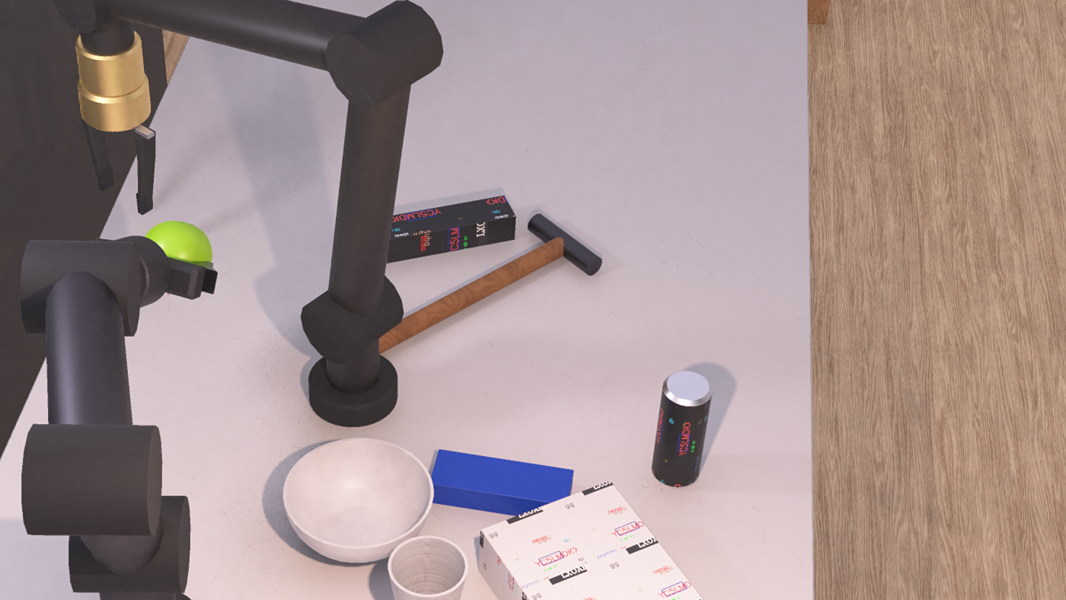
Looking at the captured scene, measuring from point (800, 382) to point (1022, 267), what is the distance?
1.451 m

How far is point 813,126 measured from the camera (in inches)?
149.87

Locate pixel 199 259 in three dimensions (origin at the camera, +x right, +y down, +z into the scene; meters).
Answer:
(-0.356, -0.043, 1.987)

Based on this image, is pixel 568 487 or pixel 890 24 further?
pixel 890 24

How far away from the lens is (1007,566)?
293.6 centimetres

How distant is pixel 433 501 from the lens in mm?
2014

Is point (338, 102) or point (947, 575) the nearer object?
point (338, 102)

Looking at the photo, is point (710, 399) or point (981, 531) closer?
point (710, 399)

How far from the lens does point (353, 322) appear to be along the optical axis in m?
2.001

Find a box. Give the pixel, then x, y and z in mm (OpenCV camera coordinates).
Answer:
(451, 228), at (-102, -88, 2312)

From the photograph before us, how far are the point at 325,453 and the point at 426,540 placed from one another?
186mm

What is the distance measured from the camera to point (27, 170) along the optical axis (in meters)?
2.567

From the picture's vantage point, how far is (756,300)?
7.543 feet

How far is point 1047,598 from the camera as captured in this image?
289.2cm

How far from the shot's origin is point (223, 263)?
90.40 inches

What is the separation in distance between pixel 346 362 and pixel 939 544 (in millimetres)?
1287

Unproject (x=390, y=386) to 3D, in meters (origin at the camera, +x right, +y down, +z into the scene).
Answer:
(-0.161, 0.097, 2.099)

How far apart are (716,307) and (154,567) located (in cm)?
85.0

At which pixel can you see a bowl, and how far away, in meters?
(358, 499), 2.007 meters
